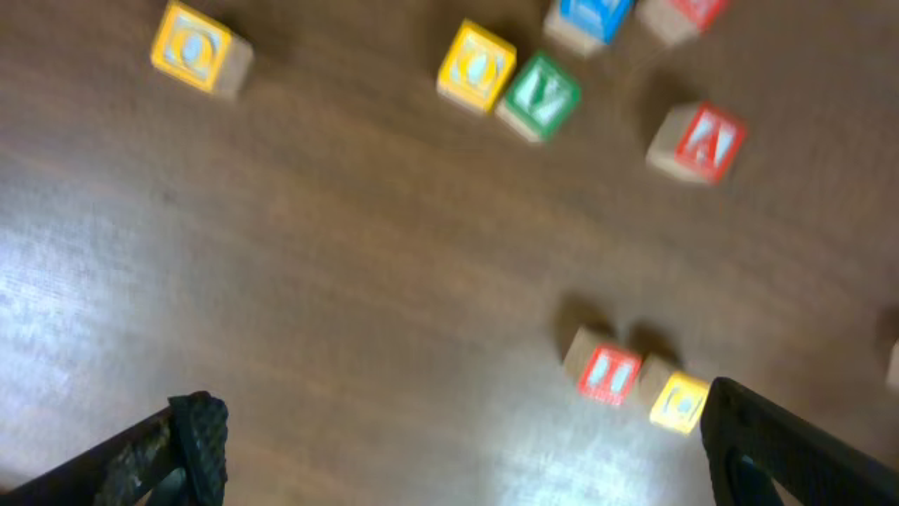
If a robot asked for the item further left, in the camera's view, chose wrongly, which did it take, the yellow cube located at column 679, row 406 or the block located at column 201, row 54?
=> The yellow cube.
If you tore the picture into two strips with a vertical tear separating the block located at column 201, row 54 from the yellow cube located at column 679, row 406, which strip would the block located at column 201, row 54 be on, the left or right strip?
=> Left.
Sharing only one half of the picture, right or left, which half would mostly show the small cube located at column 676, row 20?
=> Right.
